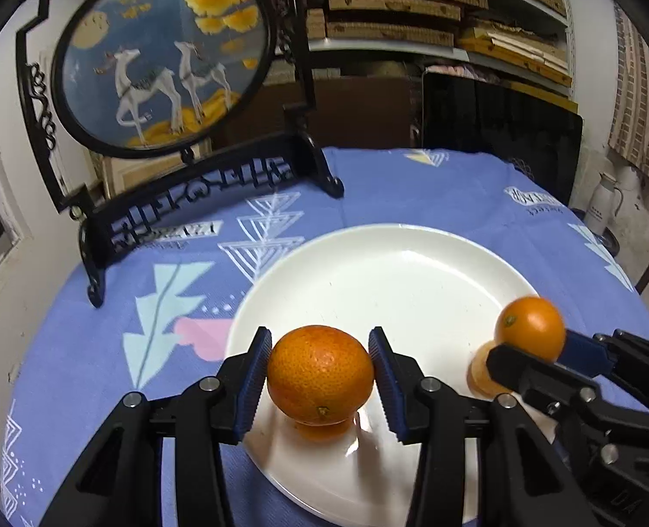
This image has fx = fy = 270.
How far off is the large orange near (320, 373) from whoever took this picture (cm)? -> 9.1 cm or so.
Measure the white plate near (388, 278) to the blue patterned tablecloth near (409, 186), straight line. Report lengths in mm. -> Straight line: 219 mm.
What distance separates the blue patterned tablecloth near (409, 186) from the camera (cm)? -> 39.5 cm or so.
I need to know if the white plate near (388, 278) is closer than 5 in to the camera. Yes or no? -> no
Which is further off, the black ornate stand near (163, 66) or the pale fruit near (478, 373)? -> The black ornate stand, by depth.
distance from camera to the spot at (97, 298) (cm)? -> I'd say 24.2 cm.
